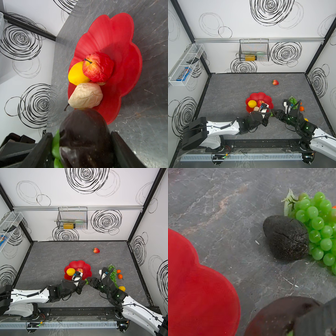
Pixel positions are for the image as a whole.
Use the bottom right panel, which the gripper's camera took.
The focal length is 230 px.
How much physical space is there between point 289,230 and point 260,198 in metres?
0.14

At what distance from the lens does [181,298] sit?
0.26 metres

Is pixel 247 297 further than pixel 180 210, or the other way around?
pixel 180 210

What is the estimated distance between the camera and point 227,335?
21.0cm

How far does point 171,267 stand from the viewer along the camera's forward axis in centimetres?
26.9

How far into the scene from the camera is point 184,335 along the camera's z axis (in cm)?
24.4

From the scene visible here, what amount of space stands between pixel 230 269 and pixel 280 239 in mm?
76

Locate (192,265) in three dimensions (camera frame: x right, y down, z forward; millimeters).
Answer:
(-58, 14, 255)

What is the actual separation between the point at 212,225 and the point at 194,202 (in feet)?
0.17

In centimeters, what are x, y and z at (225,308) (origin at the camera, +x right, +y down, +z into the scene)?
(-2.4, 5.3, 23.0)

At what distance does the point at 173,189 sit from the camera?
402 millimetres

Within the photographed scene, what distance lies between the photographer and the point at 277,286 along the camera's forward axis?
31.4 cm

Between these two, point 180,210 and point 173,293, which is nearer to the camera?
point 173,293

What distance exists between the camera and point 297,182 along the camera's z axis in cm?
49.4

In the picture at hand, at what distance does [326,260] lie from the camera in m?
0.34

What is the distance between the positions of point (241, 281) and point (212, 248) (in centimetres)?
6.3
